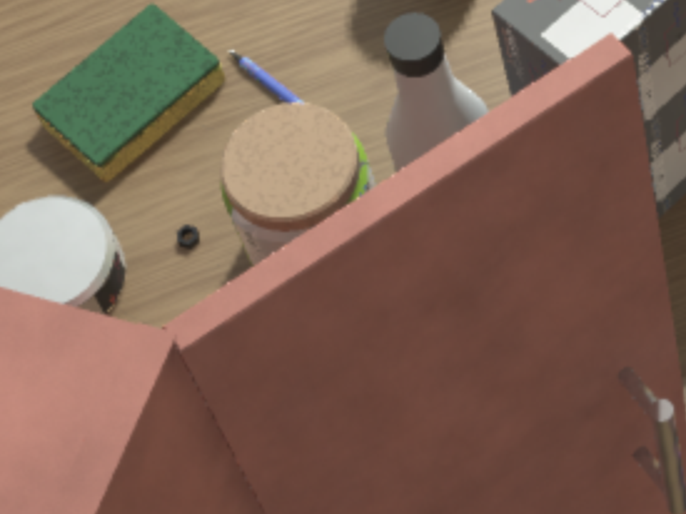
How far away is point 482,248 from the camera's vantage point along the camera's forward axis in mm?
1002

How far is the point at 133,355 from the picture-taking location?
93.6cm

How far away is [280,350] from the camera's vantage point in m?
0.972

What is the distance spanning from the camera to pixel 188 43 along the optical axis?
5.418 ft

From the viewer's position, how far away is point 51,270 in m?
1.575
